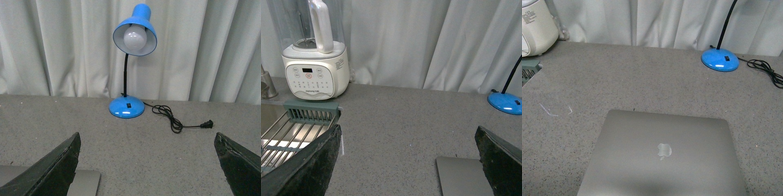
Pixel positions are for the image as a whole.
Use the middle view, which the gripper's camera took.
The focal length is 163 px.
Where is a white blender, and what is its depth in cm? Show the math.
Pixel: (316, 61)
Edge pixels: (282, 51), (343, 43)
Size in the image = sqrt((343 - 282)**2 + (51 - 43)**2) = 62 px
True size ~ 20.0 cm
Distance = focal length * true size / size in the image = 163 * 20.0 / 62 = 52.6 cm
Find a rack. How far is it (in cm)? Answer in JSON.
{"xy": [291, 132], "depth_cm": 56.4}
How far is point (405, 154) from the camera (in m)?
0.42
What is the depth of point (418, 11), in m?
0.55
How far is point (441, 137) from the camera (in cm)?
48.6
